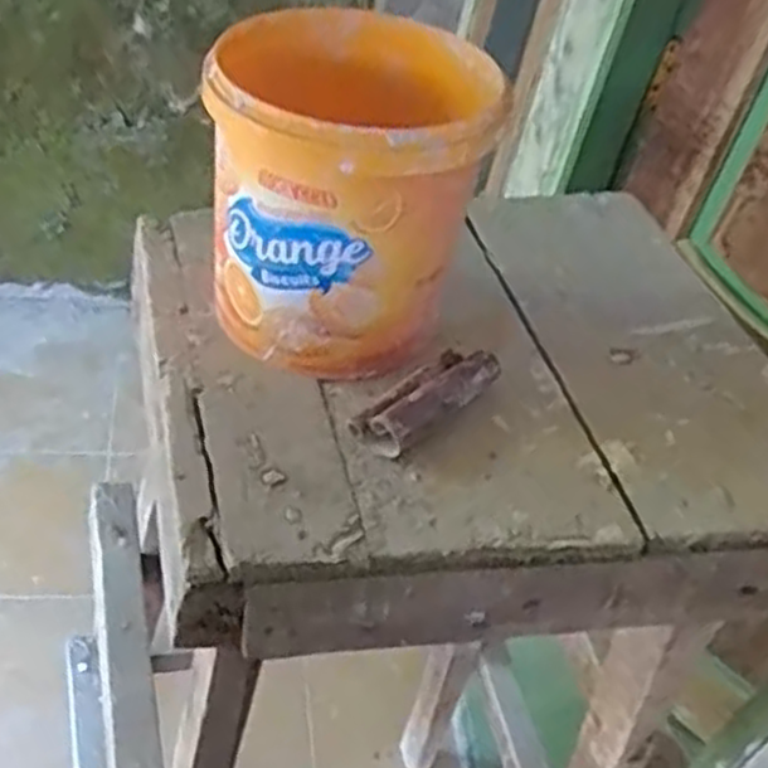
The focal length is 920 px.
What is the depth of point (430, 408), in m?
0.527
